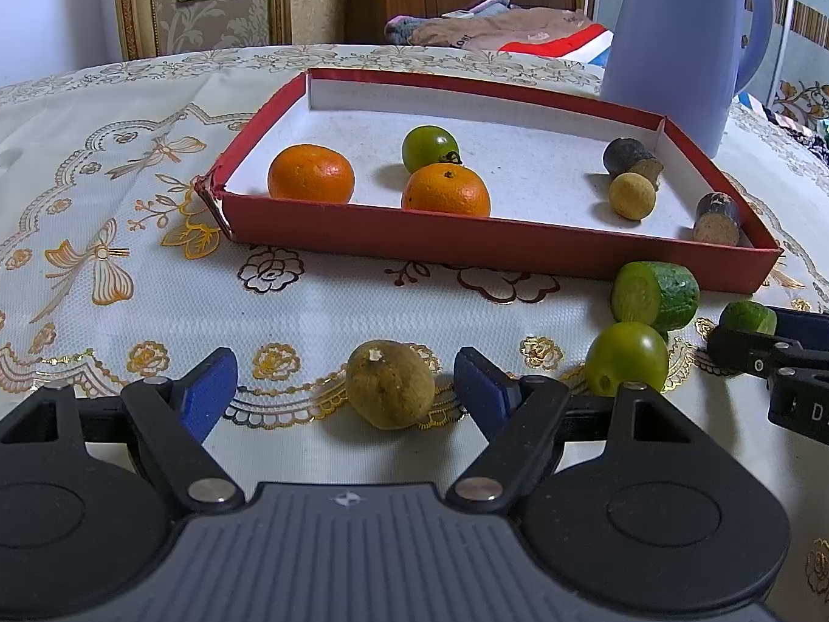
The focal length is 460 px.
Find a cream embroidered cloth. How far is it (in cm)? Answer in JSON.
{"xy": [47, 220], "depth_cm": 24.1}
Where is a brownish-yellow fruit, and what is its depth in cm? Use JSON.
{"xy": [391, 384], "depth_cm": 13.6}
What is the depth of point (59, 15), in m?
0.667
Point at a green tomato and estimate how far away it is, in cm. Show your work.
Location: (430, 148)
Opposite edges: (402, 152), (457, 141)
Span in pixels = √((457 - 402)² + (152 - 141)²) = 56 px
Real span ≈ 3.4 cm
Depth = focal length · real span / span in pixels = 460 · 3.4 / 56 = 27.9 cm
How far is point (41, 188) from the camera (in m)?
0.271
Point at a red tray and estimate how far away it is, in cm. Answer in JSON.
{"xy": [497, 241], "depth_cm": 19.7}
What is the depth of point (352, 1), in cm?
110.8
